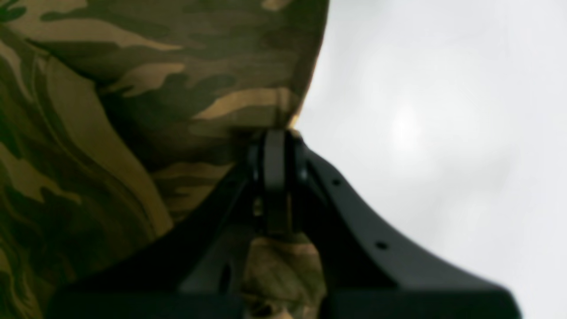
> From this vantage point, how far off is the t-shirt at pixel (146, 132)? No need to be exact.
11 cm.
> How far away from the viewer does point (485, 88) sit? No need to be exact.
11 cm.
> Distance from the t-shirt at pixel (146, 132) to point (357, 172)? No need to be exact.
10 cm.
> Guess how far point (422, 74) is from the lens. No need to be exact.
11 cm.
